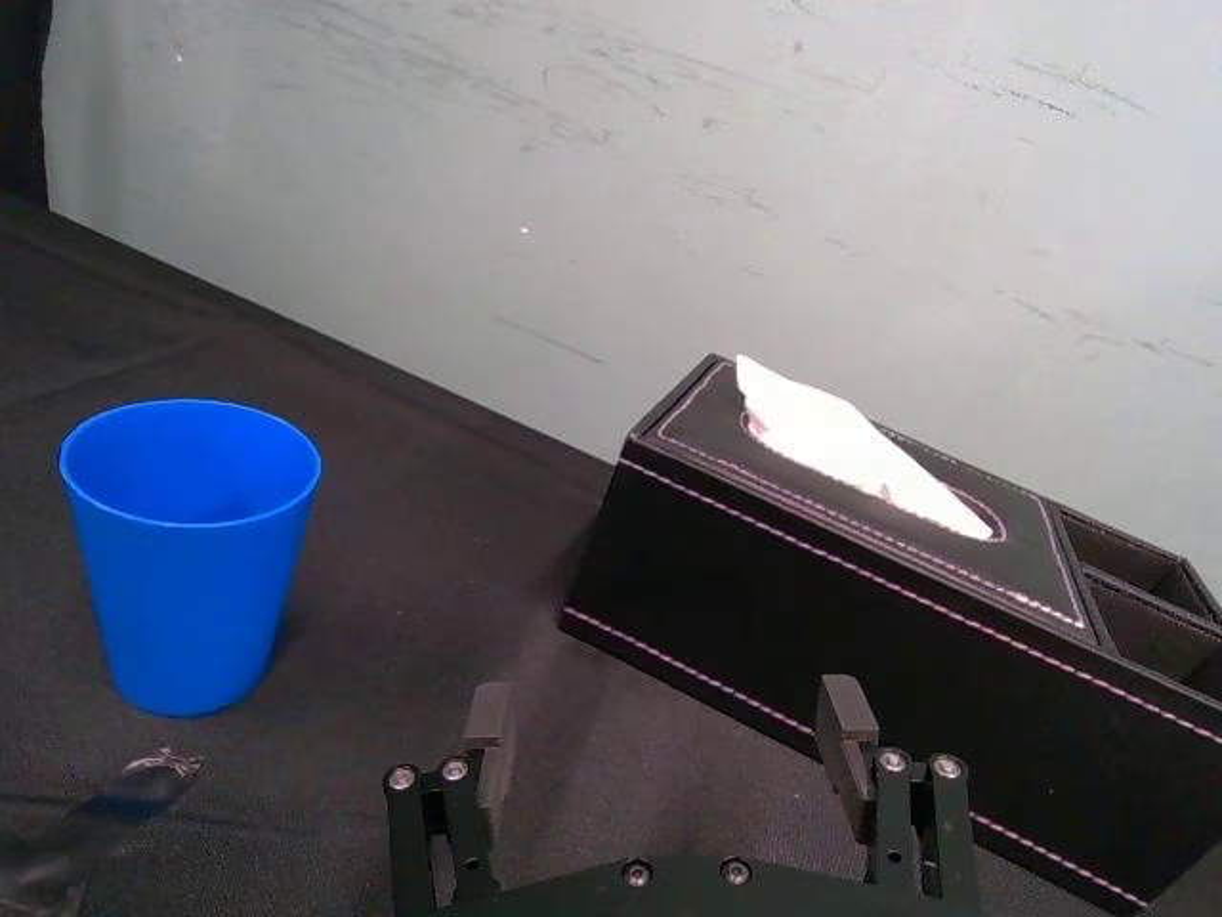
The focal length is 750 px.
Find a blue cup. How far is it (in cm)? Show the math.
Position in the image: (188, 491)
Edge pixels: (174, 400), (246, 693)
Size in the image = √((246 − 174)² + (693 − 400)²) = 302 px
True size ≈ 9.5 cm
Depth = focal length × true size ÷ size in the image = 750 × 9.5 ÷ 302 = 23.6 cm
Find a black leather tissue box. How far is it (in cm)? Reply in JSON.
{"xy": [1051, 650], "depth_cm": 24.4}
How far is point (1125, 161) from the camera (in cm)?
51.1
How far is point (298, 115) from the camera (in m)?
0.715
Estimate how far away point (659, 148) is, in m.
0.615
